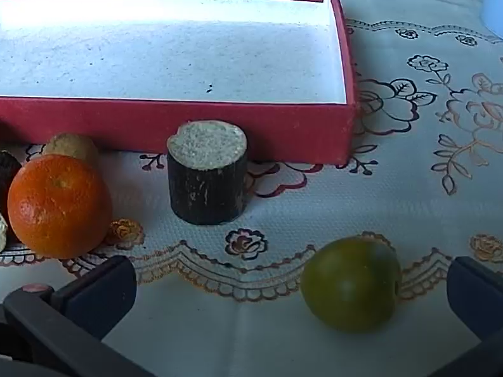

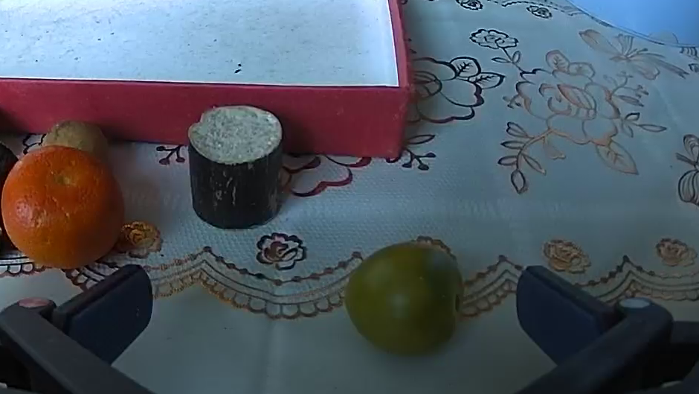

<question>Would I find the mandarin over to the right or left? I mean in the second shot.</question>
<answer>left</answer>
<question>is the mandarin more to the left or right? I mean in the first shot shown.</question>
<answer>left</answer>
